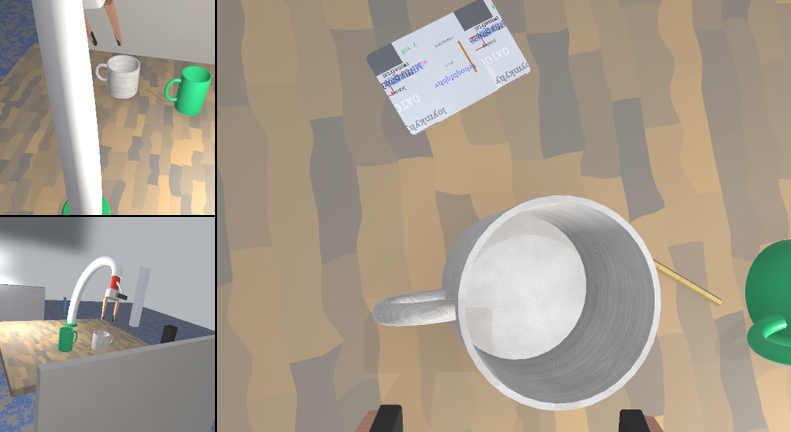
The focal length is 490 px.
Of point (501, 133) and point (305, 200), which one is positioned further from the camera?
point (501, 133)

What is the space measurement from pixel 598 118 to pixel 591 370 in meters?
0.159

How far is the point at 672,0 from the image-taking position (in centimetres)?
32.9

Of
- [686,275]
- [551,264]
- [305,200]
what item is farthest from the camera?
[686,275]

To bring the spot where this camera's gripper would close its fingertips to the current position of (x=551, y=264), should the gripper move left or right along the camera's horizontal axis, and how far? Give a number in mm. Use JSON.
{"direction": "right", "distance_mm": 27}

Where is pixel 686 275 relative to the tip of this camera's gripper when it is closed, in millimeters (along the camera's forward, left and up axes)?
(181, -118, 18)

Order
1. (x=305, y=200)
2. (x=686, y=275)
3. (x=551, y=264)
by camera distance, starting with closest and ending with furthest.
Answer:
(x=305, y=200), (x=551, y=264), (x=686, y=275)

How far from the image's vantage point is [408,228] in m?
0.283

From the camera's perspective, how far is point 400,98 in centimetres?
28.7

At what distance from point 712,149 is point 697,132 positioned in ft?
0.050

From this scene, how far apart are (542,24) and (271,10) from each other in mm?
160

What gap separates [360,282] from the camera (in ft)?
0.906

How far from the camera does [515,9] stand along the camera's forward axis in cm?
30.6

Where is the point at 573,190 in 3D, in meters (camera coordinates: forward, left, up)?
(0.306, -0.044, 0.016)

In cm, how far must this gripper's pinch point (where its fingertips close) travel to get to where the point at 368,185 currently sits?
18.1

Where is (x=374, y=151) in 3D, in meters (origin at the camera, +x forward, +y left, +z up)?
(0.282, 0.075, 0.038)

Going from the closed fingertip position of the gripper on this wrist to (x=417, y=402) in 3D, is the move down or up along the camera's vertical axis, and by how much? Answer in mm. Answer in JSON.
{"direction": "down", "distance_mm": 49}

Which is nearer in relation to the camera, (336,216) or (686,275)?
(336,216)

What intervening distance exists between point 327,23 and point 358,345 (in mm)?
185

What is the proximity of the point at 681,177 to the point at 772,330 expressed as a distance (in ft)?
0.355

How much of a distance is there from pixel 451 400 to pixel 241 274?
0.136 metres

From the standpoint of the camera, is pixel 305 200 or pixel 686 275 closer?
pixel 305 200

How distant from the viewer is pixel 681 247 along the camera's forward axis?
31.9 centimetres

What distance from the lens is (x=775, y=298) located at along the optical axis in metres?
0.299

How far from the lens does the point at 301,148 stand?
0.900 feet

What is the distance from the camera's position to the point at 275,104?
0.273 meters

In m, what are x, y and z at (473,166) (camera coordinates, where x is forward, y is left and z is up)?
(0.294, 0.018, 0.030)
